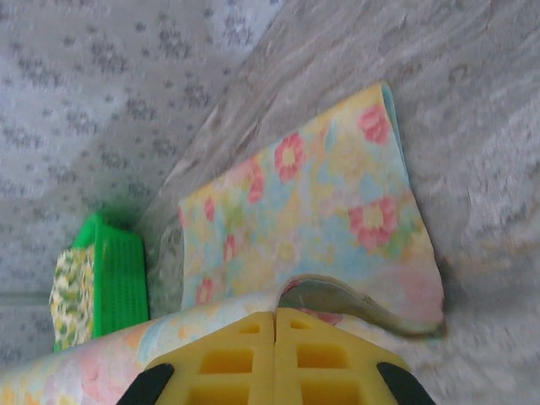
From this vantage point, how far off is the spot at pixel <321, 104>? 34.7 cm
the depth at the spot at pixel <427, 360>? 22.4 cm
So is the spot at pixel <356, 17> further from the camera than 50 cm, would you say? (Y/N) N
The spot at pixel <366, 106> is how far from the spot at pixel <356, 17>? 10.3 cm
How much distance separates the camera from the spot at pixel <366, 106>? 30.1 cm
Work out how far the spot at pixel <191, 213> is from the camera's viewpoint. 52.3 cm
